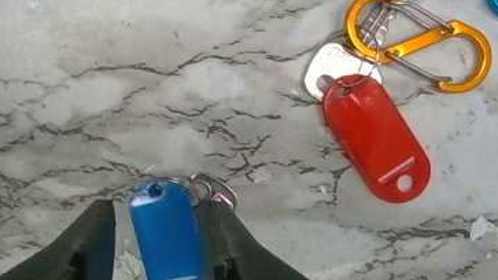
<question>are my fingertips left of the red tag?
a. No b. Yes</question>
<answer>b</answer>
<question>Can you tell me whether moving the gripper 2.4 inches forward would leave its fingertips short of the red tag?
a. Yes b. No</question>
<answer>b</answer>
